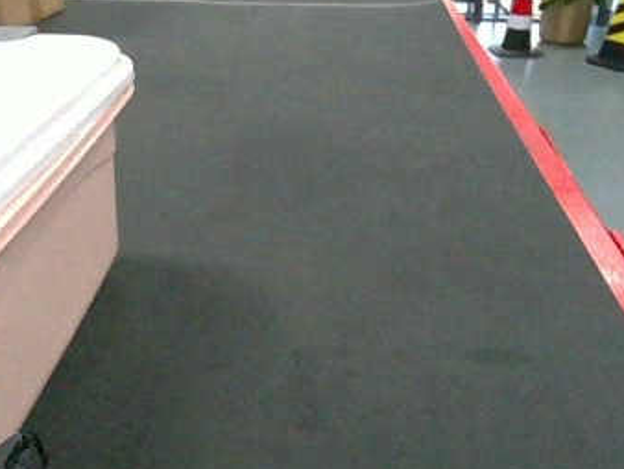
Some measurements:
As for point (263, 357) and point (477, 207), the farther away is point (477, 207).
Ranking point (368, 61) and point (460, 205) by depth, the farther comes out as point (368, 61).
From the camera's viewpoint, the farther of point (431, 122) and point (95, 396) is point (431, 122).
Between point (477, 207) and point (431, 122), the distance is 242 mm.
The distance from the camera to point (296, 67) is 1112 mm.
